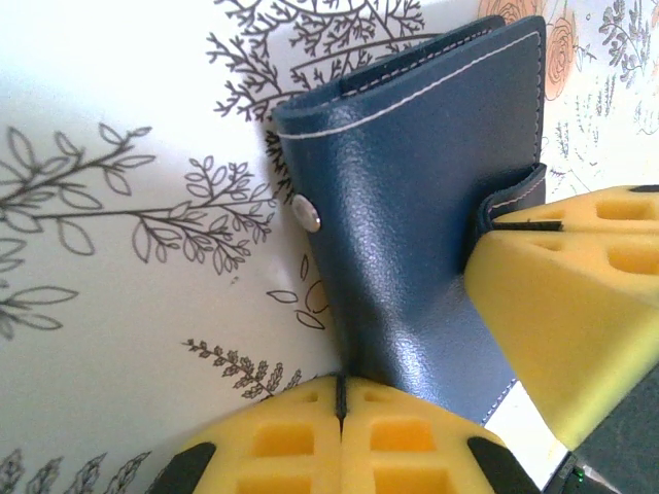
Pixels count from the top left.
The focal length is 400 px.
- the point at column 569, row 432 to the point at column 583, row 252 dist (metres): 0.032
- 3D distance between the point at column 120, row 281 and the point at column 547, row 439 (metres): 0.369
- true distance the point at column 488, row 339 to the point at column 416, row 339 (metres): 0.031
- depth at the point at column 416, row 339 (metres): 0.085
